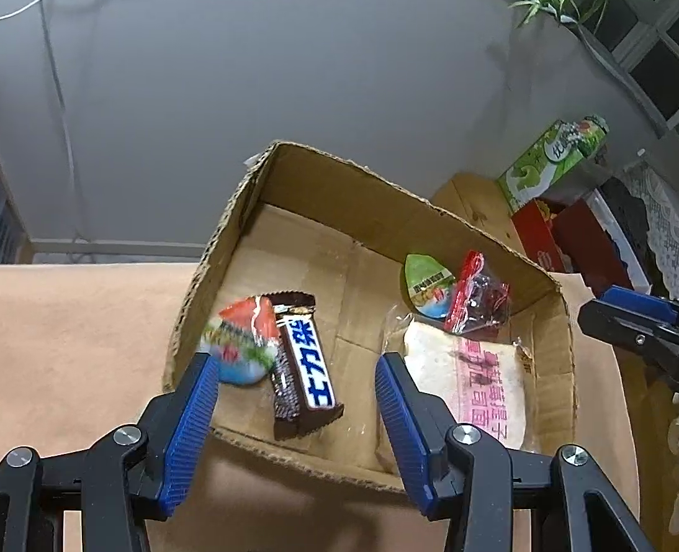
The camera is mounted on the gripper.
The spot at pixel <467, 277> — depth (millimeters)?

244 millimetres

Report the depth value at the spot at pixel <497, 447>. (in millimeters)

74 millimetres

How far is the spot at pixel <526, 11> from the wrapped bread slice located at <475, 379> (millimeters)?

587 millimetres

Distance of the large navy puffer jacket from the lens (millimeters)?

no large navy puffer jacket in view

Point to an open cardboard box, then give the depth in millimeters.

<370, 189>, 241 millimetres

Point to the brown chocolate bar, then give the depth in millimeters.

<305, 369>, 195 millimetres

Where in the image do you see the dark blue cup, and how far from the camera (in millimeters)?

no dark blue cup in this image

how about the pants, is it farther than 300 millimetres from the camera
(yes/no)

no pants in this image

